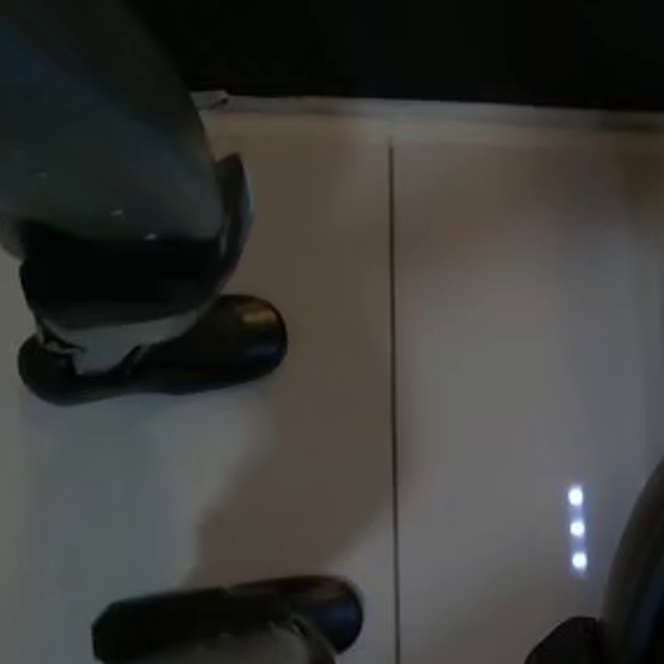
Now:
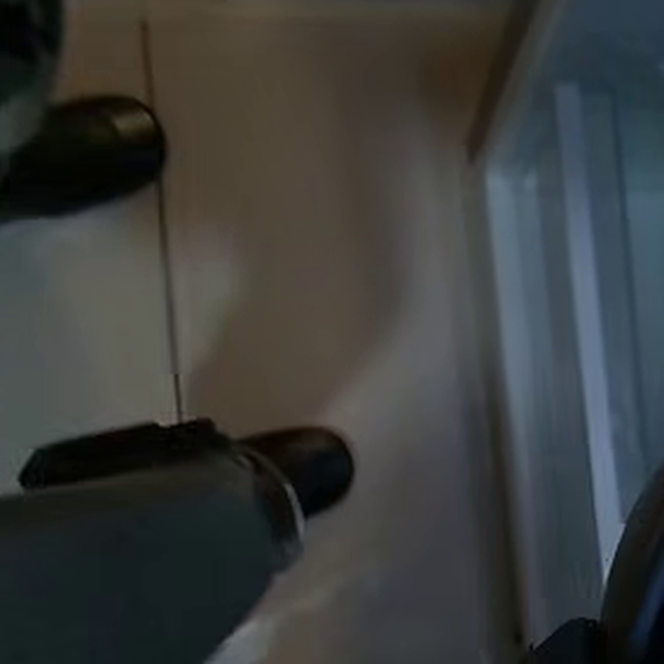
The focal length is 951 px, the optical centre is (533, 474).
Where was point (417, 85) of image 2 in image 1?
[628, 210]
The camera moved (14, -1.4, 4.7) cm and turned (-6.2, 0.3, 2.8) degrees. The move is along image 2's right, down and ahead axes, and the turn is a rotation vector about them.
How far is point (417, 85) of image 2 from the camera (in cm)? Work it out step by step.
Match in image 1: (628, 210)
Lens distortion: small
With the camera's turn undone = (628, 210) rotated by (6.2, -0.3, -2.8) degrees = (610, 91)
Parallax in x = 610 - 417 = 193 px
Pixels from centre = 610 - 533 = 77 px
Depth = (focal length × move right - pixels from centre × move ahead) / parallax = (951 × 14 - 77 × 4.7) / 193 = (13314 - 361.9) / 193 = 12952.1 / 193 = 67.1 cm
